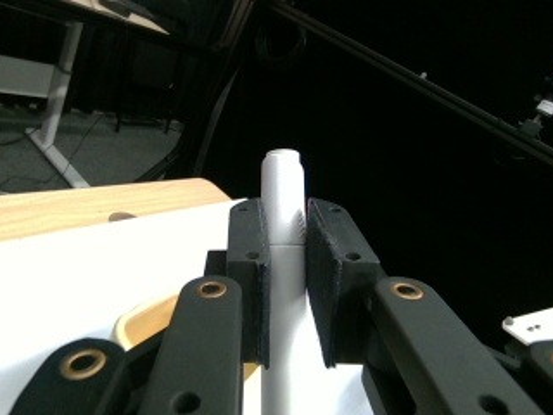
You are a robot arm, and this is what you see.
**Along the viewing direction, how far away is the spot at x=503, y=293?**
The depth is 1121 millimetres.

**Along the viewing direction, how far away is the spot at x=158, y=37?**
The depth is 1219 millimetres.

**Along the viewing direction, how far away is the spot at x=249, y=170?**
The depth is 1556 millimetres.

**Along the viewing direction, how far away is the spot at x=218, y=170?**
The depth is 1648 millimetres.

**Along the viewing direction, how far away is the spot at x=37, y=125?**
The depth is 1811 millimetres.

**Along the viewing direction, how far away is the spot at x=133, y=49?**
The depth is 2119 millimetres.

